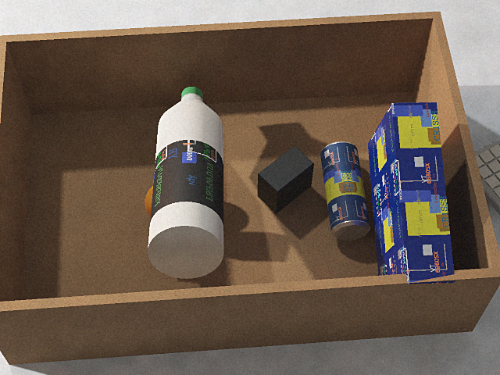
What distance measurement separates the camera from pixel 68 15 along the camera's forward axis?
144.8 cm

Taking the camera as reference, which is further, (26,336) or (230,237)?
(230,237)

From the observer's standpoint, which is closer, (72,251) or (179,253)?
(179,253)

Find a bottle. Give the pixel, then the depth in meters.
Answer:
(187, 190), 1.060 meters

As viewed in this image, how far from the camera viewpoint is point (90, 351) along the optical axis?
113.3 centimetres

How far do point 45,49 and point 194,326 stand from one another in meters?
0.433

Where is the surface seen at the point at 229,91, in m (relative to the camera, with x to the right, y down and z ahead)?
(-0.031, -0.143, 1.333)

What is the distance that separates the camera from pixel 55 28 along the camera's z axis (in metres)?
1.434

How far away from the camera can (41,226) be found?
124.8cm

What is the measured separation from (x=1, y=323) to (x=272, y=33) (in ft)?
1.709

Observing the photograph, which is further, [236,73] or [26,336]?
[236,73]

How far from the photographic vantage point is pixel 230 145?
1319 millimetres

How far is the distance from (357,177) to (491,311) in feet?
0.825

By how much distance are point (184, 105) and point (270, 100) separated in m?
0.211

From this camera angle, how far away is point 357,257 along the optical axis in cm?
122.8

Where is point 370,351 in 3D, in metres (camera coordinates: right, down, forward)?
(0.156, 0.211, 1.163)

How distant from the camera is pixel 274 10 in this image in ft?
4.776

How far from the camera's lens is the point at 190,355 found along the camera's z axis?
3.798ft
